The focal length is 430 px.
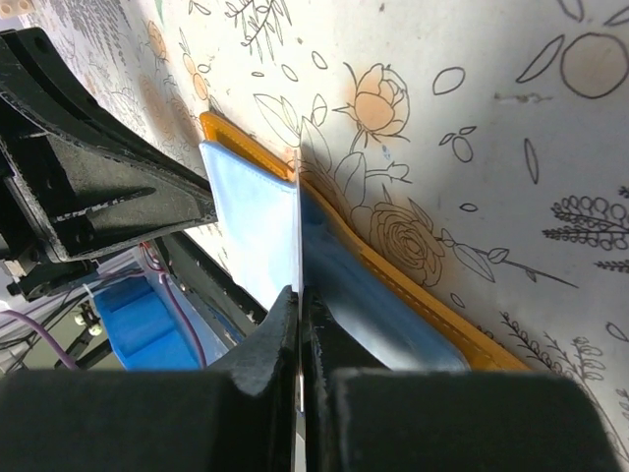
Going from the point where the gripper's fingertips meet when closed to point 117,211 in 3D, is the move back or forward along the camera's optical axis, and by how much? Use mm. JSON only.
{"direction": "forward", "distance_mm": 61}

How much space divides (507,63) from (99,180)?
18.6cm

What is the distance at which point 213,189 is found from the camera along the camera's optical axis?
7.53 inches

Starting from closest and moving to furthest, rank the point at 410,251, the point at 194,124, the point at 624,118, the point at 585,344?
the point at 624,118 → the point at 585,344 → the point at 410,251 → the point at 194,124

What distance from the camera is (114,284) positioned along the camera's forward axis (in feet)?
2.880

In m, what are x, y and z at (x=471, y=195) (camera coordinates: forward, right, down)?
(0.092, 0.033, -0.009)

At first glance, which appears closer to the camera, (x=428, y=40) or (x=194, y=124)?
(x=428, y=40)

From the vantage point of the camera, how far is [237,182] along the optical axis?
17.2 cm

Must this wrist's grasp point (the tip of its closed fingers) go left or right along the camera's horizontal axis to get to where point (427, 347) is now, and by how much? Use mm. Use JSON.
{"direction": "right", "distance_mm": 35}

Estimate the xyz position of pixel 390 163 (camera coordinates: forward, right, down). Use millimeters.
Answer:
(107, 19, -18)

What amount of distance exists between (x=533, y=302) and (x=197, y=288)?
1.218ft

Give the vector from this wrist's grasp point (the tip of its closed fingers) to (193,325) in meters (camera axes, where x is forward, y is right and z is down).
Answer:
(0.437, -0.165, 0.105)

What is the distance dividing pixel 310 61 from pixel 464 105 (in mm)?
48

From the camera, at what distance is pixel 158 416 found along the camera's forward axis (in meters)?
0.031

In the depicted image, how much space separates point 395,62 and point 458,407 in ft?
0.253

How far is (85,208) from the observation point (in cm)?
20.1

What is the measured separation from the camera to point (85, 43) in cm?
30.9

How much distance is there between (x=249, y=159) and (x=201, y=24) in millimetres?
51

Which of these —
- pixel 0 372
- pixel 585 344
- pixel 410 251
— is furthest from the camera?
pixel 0 372

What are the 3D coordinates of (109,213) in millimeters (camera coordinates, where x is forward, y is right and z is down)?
(211, -103, -11)

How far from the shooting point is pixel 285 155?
0.489 feet

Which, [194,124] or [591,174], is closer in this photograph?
[591,174]

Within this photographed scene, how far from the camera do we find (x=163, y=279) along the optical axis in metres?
0.588

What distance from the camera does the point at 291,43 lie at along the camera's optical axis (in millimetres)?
116

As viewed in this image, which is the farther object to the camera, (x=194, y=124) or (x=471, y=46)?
(x=194, y=124)

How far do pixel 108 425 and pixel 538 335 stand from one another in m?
0.093

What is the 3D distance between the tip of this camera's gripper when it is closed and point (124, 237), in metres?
0.116
